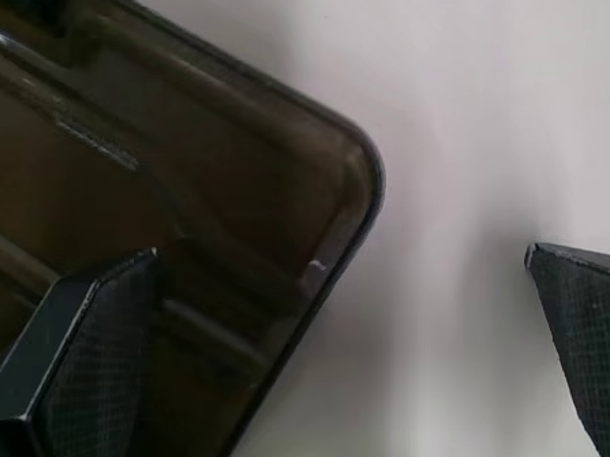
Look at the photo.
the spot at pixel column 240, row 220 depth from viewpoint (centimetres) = 9.7
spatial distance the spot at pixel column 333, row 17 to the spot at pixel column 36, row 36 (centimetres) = 6.1
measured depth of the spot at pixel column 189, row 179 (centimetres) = 10.0
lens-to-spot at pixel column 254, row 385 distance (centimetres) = 9.7
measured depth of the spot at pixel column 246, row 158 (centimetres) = 10.1
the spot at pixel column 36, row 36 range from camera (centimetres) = 10.5
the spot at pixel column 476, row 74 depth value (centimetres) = 11.3
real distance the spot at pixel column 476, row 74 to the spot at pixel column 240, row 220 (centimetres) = 5.8
